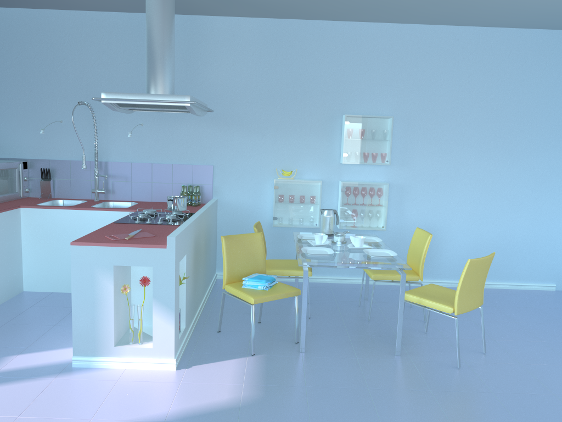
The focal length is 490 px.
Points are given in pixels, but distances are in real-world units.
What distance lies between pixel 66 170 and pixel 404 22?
11.4 ft

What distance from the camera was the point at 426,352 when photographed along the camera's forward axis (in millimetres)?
3273

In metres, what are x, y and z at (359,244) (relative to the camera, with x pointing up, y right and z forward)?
(-0.25, 0.59, 3.66)

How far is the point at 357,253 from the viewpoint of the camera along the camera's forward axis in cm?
352

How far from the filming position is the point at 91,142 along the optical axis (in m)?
4.66

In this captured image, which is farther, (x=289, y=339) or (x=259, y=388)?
(x=289, y=339)

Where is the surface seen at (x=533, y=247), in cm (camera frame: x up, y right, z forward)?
(-36, 251, 483)

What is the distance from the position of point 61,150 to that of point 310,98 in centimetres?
243

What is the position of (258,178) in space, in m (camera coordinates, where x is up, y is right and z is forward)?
(0.32, -0.22, 4.71)

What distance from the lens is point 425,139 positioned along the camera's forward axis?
4.67m

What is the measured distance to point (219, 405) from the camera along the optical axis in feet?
8.27

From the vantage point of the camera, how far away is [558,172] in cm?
473

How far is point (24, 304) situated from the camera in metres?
3.90

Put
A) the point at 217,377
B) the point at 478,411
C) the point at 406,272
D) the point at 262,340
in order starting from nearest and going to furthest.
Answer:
1. the point at 478,411
2. the point at 217,377
3. the point at 262,340
4. the point at 406,272

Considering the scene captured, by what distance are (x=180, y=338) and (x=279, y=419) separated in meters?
0.92

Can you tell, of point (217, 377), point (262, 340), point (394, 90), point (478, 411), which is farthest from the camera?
point (394, 90)

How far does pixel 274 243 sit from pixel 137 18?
2462mm

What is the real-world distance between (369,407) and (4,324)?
2.63 m

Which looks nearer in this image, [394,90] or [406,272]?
[406,272]

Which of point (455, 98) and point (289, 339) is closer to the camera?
point (289, 339)

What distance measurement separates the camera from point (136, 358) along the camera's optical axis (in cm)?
288

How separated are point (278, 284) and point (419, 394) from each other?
116 centimetres

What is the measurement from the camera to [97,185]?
4.57 m
